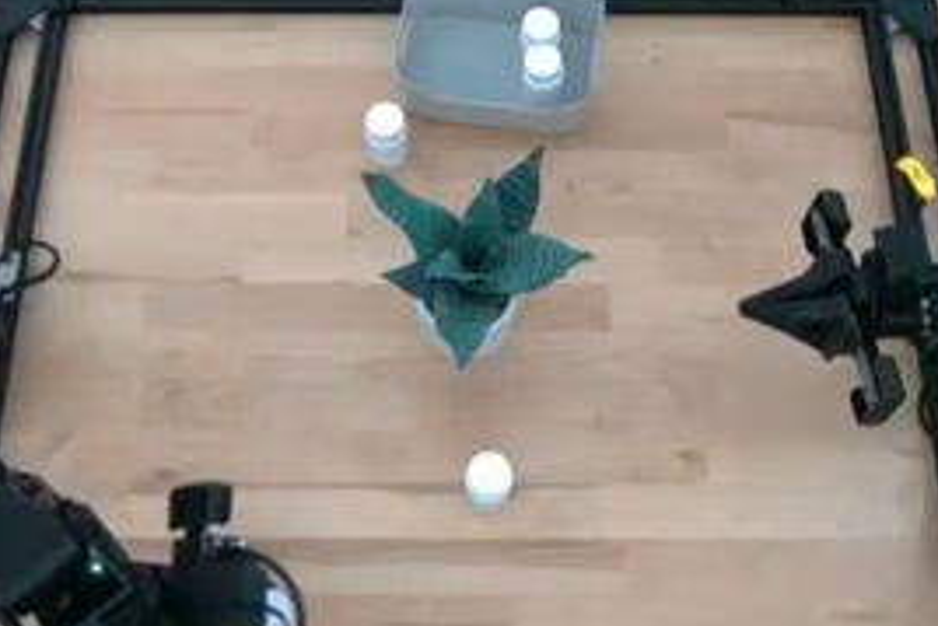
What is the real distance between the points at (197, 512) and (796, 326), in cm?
47.7
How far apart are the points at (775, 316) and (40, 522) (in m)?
0.534
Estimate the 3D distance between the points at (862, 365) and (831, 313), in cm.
4.4
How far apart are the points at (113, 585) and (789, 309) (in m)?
0.514
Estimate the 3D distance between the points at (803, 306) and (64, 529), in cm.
54.1
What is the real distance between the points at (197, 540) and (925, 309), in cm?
56.3
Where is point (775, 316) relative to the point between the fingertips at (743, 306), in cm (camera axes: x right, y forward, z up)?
2.2, -0.7, -0.7
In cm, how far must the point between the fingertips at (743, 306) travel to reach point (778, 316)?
2.7
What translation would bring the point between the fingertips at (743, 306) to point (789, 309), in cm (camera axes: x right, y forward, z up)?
3.1, -1.1, -0.1
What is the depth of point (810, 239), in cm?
91.9
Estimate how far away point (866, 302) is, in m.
0.852
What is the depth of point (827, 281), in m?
0.840
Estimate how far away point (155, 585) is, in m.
0.783
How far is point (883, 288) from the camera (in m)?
0.833
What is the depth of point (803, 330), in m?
0.853
